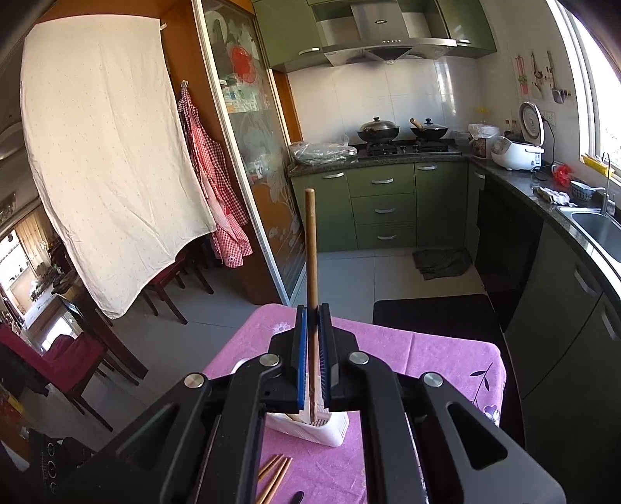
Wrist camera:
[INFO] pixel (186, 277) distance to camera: 232 centimeters
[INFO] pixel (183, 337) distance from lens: 157 centimeters
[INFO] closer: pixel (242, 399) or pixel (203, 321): pixel (242, 399)
